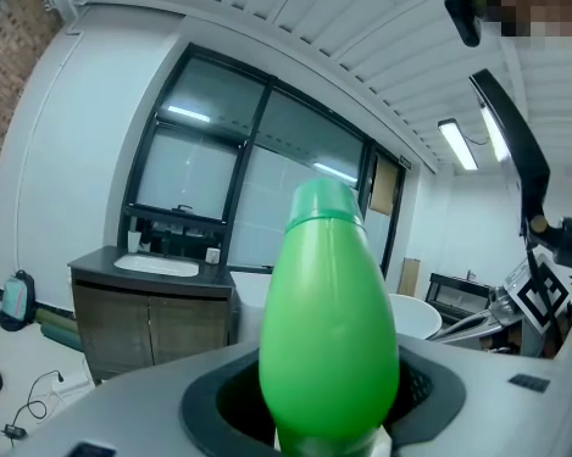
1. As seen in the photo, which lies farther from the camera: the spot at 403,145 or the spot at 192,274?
spot at 403,145
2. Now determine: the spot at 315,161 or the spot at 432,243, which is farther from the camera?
spot at 432,243
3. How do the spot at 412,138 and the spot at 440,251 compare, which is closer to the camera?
spot at 412,138
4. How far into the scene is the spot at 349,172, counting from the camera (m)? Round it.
2.3
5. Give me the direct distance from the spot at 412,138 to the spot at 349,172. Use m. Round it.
1.2
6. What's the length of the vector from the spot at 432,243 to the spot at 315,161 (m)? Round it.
2.5
